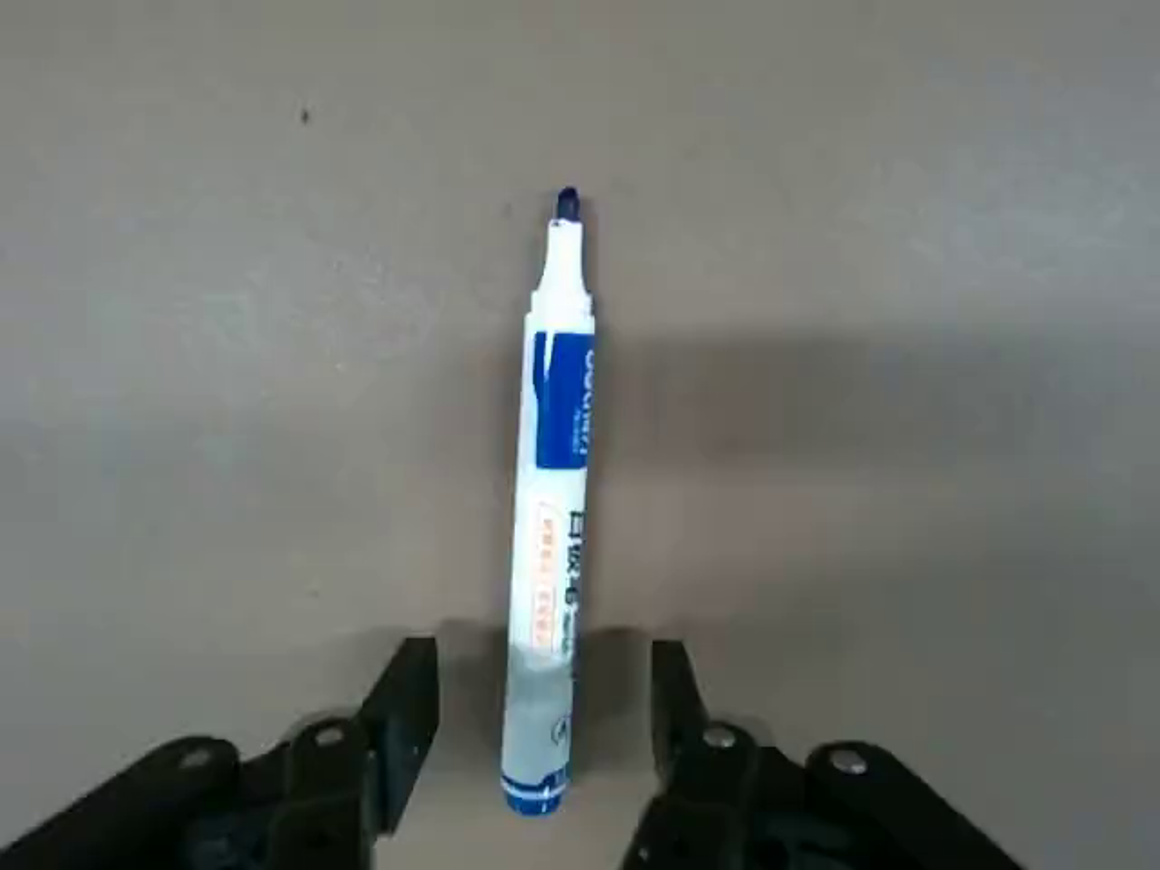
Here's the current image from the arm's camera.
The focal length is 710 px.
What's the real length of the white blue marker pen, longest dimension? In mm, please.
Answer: 137
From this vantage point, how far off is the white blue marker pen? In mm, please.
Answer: 142
